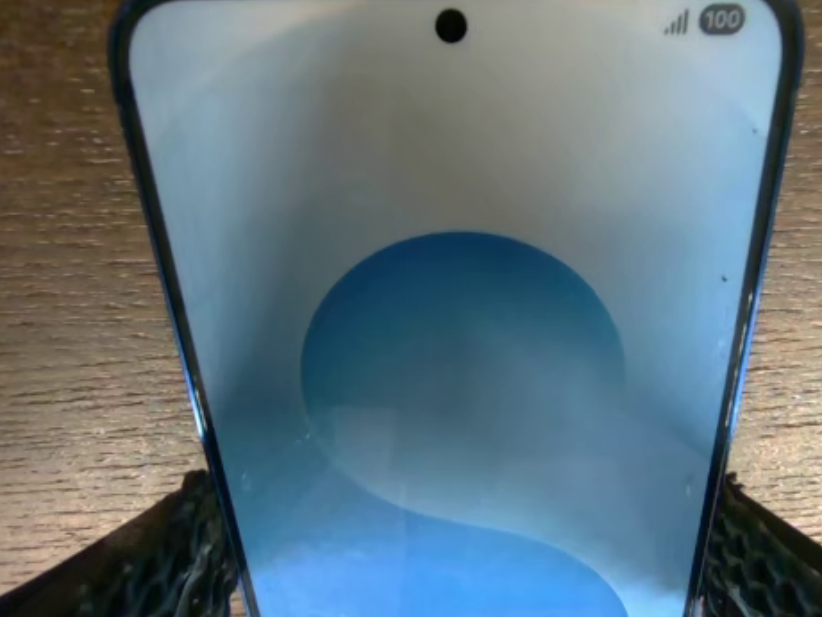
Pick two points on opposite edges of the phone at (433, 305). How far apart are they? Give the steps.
True size ≈ 7.6 cm
Endpoints: (170, 305), (754, 305)
Size in the image = 754 − 170 = 584 px
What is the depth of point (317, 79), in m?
0.064
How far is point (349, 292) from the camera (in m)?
0.074
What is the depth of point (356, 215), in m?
0.070
